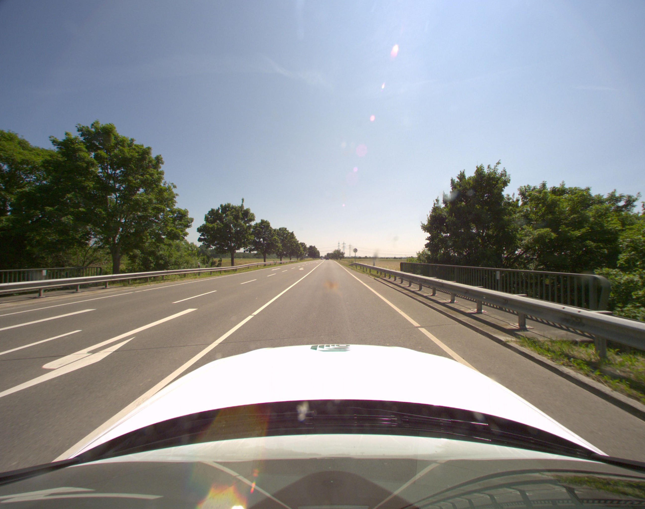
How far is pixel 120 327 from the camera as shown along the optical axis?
522 centimetres

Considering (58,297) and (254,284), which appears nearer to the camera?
(58,297)

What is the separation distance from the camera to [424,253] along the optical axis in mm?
21779

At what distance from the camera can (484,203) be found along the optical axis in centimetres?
1798

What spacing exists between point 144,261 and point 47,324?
14969 mm

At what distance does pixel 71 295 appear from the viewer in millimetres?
9951

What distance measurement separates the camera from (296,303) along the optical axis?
306 inches

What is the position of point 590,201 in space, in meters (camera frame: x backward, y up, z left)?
(-16.39, 3.48, -17.87)

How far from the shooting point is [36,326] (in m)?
5.60

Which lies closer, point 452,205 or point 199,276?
point 452,205

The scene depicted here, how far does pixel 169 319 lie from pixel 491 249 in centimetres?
1727

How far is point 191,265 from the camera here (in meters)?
24.6

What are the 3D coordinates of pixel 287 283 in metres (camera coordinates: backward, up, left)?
(-13.71, -1.74, 2.24)

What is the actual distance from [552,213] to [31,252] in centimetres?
3646

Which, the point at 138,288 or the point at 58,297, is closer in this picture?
the point at 58,297

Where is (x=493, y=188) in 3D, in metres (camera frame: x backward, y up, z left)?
(-18.22, 4.86, -12.54)

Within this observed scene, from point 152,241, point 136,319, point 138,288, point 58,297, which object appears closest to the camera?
point 136,319

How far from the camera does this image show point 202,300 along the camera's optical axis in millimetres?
8479

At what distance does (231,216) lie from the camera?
101 feet

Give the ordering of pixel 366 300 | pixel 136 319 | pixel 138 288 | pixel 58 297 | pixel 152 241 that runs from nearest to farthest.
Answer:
pixel 136 319, pixel 366 300, pixel 58 297, pixel 138 288, pixel 152 241

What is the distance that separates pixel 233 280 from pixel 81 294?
741cm

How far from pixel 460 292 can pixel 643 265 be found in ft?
24.9

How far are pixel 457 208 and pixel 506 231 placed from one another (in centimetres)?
372
